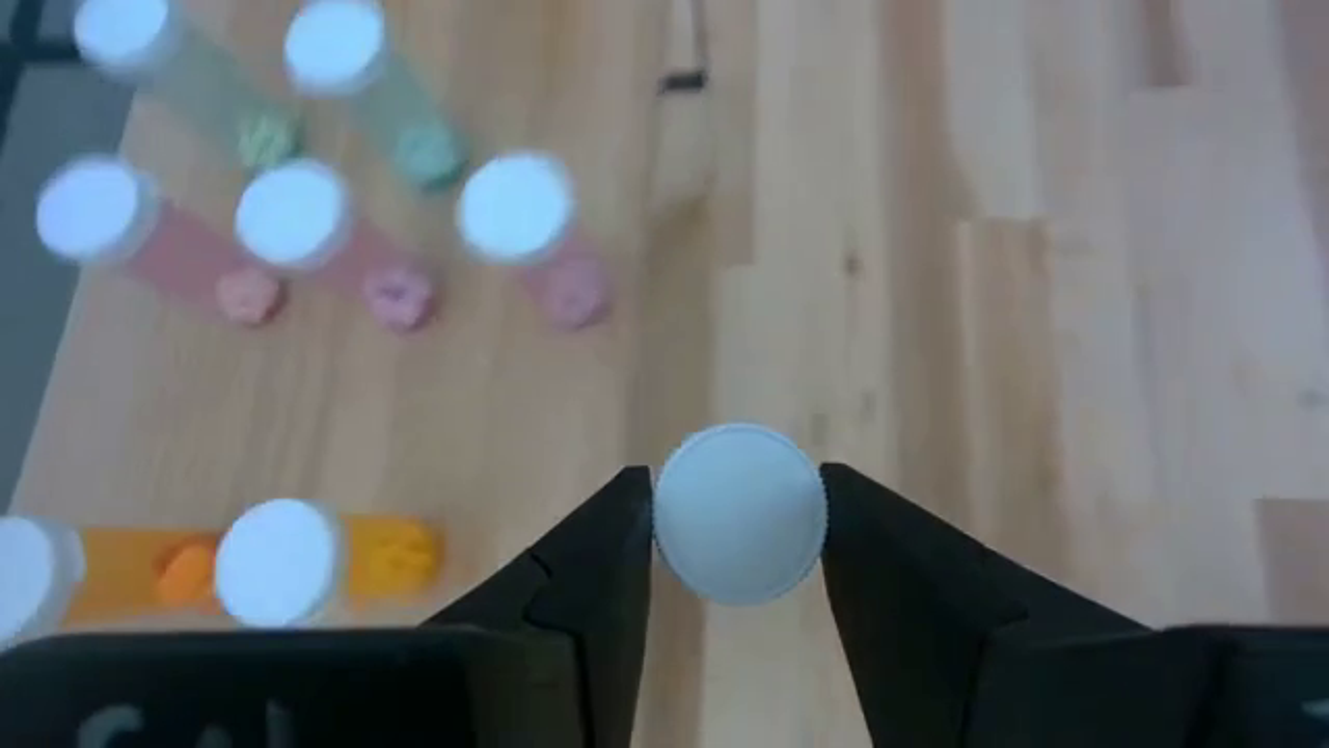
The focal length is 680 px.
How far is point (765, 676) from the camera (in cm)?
31.8
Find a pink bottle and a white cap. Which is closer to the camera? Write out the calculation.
Pink bottle: pixel (109, 225), depth ≈ 16.5 cm
White cap: pixel (740, 495), depth ≈ 9.6 cm
Comparison: 9.6 < 16.5
Closer: white cap
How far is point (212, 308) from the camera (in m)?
0.218
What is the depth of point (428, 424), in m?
0.209
